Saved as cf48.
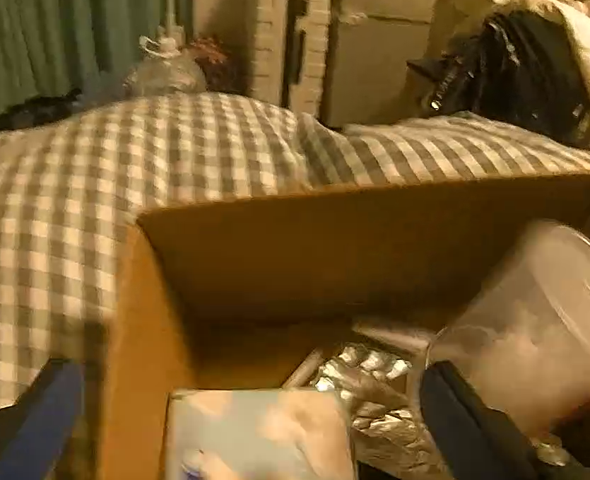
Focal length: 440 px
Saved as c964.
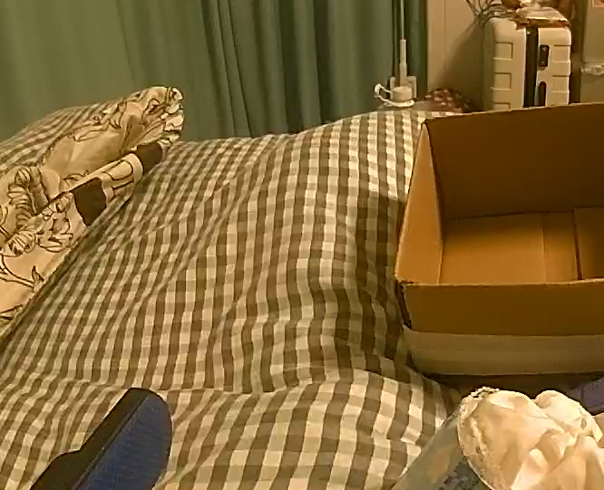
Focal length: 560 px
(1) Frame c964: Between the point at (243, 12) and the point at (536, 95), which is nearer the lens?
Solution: the point at (536, 95)
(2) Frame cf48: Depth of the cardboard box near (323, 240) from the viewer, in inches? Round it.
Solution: ~7 inches
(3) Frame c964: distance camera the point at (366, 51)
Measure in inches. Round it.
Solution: ~88 inches
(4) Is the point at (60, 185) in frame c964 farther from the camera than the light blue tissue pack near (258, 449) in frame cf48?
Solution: yes
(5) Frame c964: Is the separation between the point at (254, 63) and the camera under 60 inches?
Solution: no
